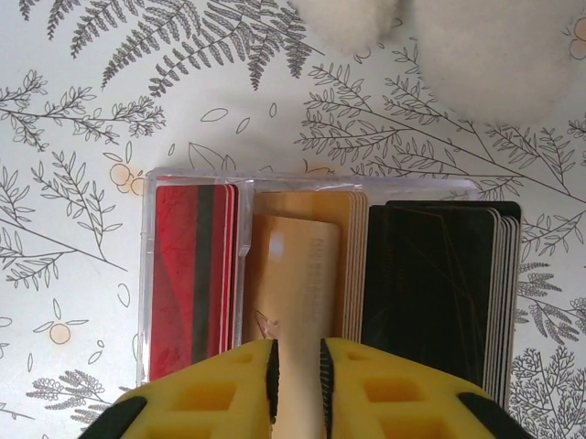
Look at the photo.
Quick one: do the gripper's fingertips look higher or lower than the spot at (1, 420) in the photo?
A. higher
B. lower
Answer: A.
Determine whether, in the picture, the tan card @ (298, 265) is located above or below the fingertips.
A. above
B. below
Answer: A.
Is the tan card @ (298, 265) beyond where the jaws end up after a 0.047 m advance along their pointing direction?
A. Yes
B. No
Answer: B.
